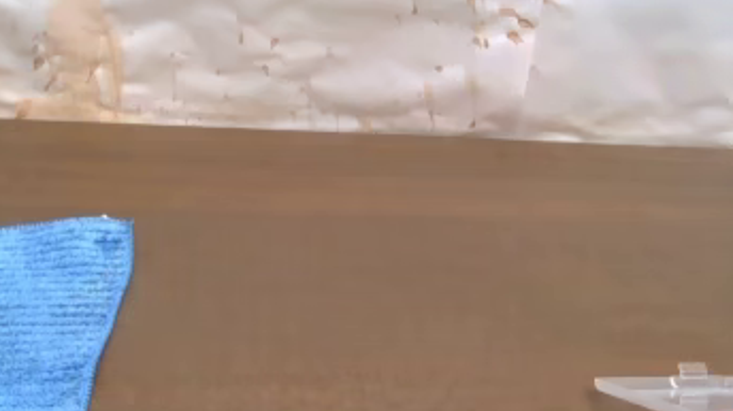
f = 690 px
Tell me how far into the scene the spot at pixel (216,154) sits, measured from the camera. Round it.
Roughly 0.57 meters
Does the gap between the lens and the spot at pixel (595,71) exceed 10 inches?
Yes
